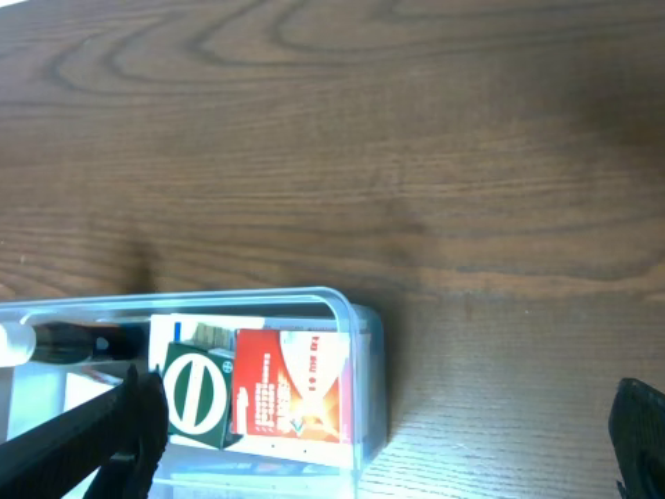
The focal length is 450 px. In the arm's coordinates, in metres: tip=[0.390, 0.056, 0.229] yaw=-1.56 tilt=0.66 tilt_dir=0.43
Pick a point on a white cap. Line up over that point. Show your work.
White cap: at (6, 340)
Where the gripper would land: (491, 351)
Gap right in the image ≈ -0.311 m
Gap up in the image ≈ 0.005 m
Image right, in the arm's axes = (cos(yaw), sin(yaw)) = (cos(-1.56), sin(-1.56)) = (0.011, -1.000)
Image up, in the arm's axes = (-sin(yaw), cos(yaw)) = (1.000, 0.011)
Move = gap right · image right + gap up · image up = -0.311 · (0.011, -1.000) + 0.005 · (1.000, 0.011) = (0.002, 0.311) m
Target = tip + move = (0.390, 0.056) + (0.002, 0.311) = (0.392, 0.367) m
Distance to move = √(0.002² + 0.311²) = 0.311 m
Lined up already (within 0.02 m)? 0.311 ≥ 0.02, so no
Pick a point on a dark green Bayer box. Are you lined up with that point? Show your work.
Dark green Bayer box: at (196, 368)
Where the gripper would land: (491, 351)
Gap right in the image ≈ -0.202 m
Gap up in the image ≈ -0.014 m
Image right, in the arm's axes = (cos(yaw), sin(yaw)) = (cos(-1.56), sin(-1.56)) = (0.011, -1.000)
Image up, in the arm's axes = (-sin(yaw), cos(yaw)) = (1.000, 0.011)
Move = gap right · image right + gap up · image up = -0.202 · (0.011, -1.000) + (-0.014) · (1.000, 0.011) = (-0.016, 0.202) m
Target = tip + move = (0.390, 0.056) + (-0.016, 0.202) = (0.374, 0.258) m
Distance to move = √((-0.016)² + 0.202²) = 0.203 m
Lined up (within 0.02 m)? 0.203 ≥ 0.02, so no
